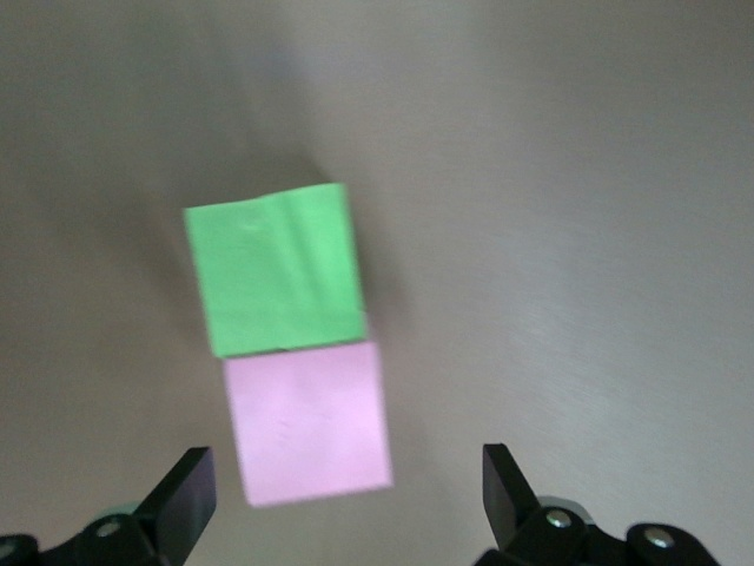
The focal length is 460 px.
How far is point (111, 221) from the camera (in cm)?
23.1
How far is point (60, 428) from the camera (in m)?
0.255
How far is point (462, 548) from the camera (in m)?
0.262
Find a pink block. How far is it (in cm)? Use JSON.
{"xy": [308, 412], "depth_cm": 18.4}
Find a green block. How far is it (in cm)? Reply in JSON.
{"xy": [273, 254], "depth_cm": 17.1}
